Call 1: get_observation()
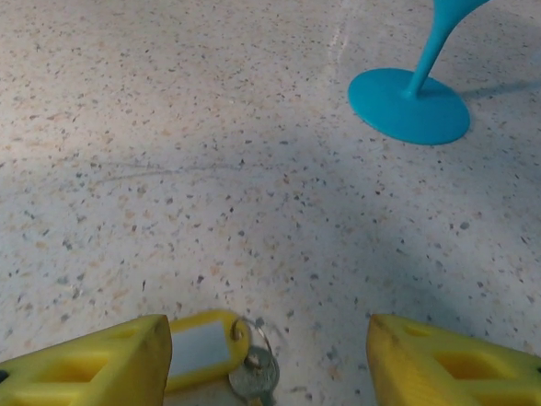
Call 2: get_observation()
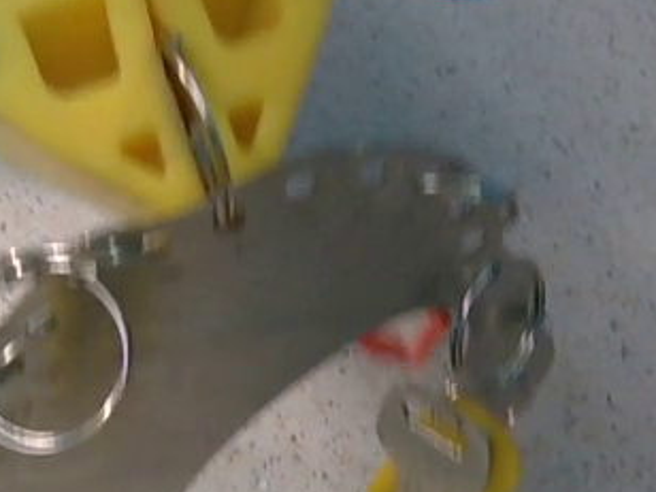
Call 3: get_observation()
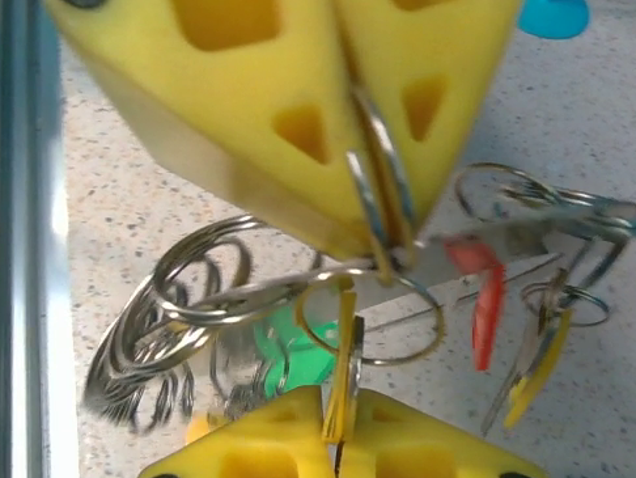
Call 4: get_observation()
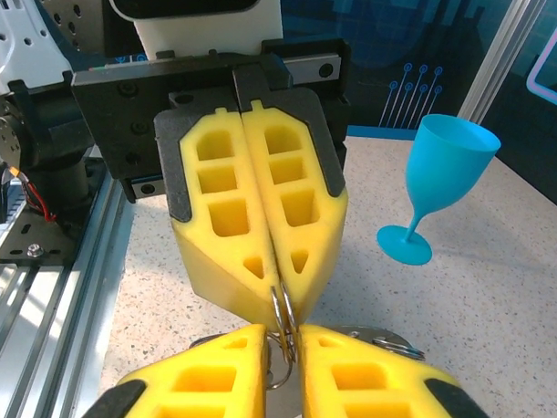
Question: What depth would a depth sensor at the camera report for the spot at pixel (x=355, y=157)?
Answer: 655 mm

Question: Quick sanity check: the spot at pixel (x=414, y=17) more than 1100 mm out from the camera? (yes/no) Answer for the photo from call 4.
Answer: no

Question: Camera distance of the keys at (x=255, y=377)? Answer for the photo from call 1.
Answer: 117 mm

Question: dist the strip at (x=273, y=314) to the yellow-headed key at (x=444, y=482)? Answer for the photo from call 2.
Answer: 55 mm

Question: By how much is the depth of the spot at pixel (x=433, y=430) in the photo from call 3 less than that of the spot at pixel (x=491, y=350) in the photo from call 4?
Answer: 287 mm

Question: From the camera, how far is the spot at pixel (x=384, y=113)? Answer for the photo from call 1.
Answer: 210 mm

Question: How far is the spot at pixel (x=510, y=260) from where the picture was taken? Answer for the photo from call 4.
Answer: 484 mm

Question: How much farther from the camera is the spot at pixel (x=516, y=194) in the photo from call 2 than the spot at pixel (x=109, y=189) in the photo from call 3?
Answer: 83 mm

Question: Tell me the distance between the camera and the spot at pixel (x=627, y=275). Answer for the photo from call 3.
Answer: 281 mm

